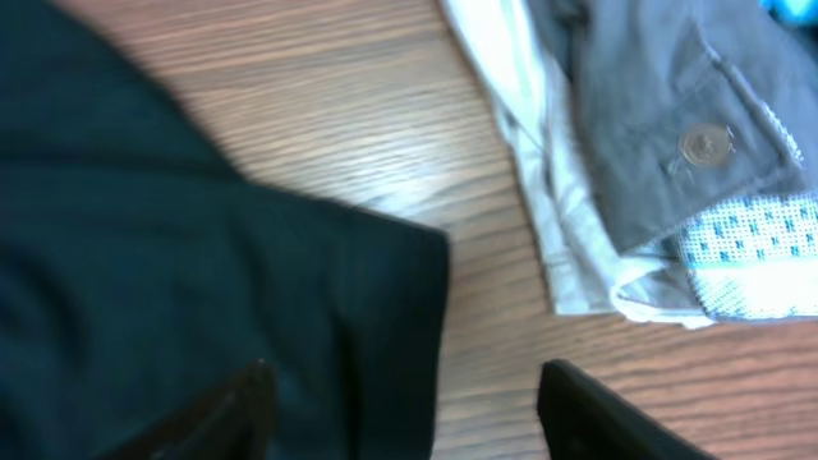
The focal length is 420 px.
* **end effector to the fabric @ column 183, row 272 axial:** 13.3 cm.
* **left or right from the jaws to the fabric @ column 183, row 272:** Left.
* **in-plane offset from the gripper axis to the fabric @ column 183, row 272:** Left 12.9 cm, down 5.1 cm.
